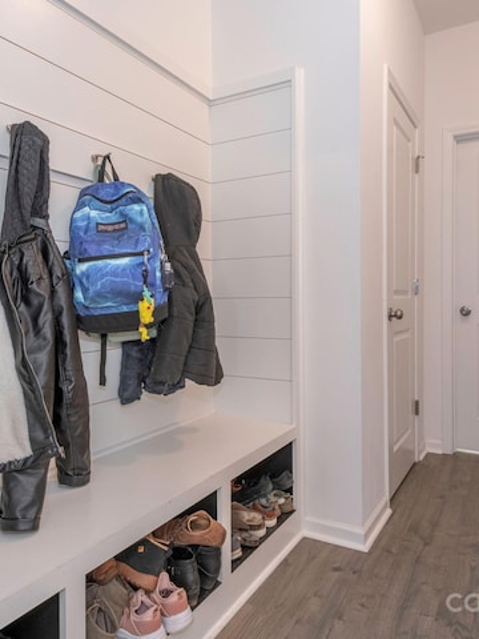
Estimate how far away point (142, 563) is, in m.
1.252
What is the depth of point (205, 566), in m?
1.408
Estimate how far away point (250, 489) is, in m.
1.887
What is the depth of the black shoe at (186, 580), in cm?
133.2
